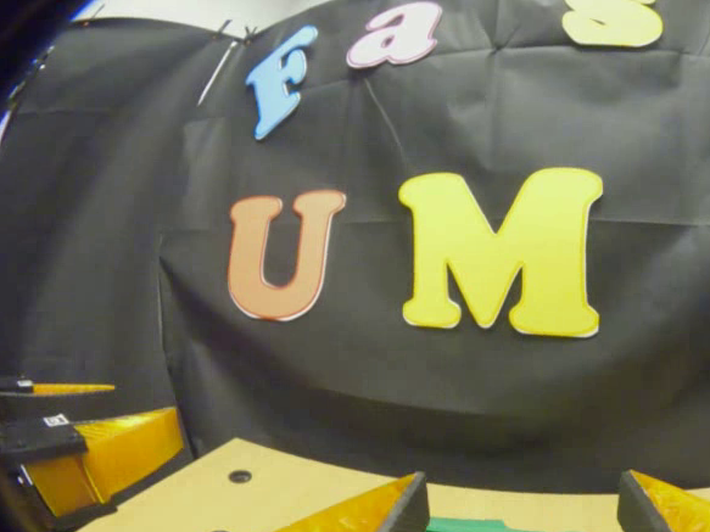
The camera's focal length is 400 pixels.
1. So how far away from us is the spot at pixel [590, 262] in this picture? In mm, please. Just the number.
528
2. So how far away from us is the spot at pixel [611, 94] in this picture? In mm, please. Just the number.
524
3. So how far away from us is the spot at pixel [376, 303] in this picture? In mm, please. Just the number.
744
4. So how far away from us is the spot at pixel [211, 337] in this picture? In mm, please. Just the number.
1012
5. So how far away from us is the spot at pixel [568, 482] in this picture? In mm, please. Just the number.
545
